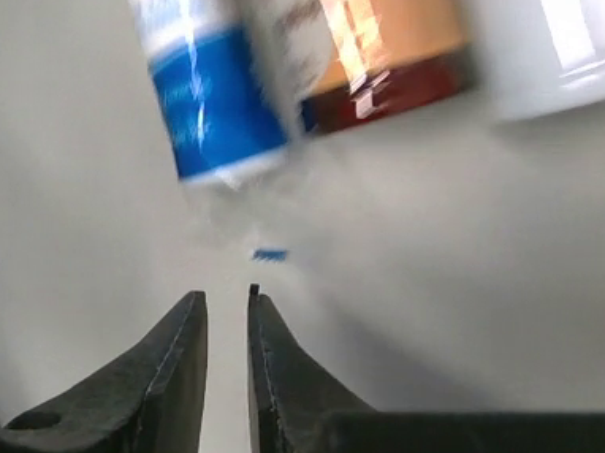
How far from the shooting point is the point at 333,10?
0.140 meters

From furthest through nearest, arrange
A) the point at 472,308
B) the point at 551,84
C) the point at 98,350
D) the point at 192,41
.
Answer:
the point at 98,350
the point at 472,308
the point at 192,41
the point at 551,84

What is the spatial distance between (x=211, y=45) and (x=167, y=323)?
0.078 metres

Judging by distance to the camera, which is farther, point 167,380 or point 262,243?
point 262,243

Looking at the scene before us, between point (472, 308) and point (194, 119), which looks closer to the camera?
point (194, 119)

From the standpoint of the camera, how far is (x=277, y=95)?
173 mm

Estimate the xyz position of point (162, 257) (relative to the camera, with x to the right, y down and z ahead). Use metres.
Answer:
(-0.047, 0.010, 0.203)

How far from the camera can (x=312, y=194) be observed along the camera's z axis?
0.188 meters

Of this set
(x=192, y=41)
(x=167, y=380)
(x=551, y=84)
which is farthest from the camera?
(x=192, y=41)

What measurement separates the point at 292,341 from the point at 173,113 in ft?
0.268

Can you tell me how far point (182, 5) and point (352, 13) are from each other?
4.7 centimetres

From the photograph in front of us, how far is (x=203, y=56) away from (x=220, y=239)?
61 millimetres

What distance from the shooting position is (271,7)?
15.1 cm

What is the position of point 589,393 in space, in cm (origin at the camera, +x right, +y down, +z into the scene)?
(8.2, 4.8, 18.4)

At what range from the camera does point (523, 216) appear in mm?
180

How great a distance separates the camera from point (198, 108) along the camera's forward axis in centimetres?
16.2

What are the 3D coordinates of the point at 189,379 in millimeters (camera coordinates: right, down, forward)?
(-21, 28, 111)

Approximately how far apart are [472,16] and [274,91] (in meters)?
0.055

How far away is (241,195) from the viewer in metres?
0.194

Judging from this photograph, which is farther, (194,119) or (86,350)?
(86,350)

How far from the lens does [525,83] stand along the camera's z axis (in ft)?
0.461

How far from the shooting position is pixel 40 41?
0.200 metres

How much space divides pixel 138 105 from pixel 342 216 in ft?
0.245
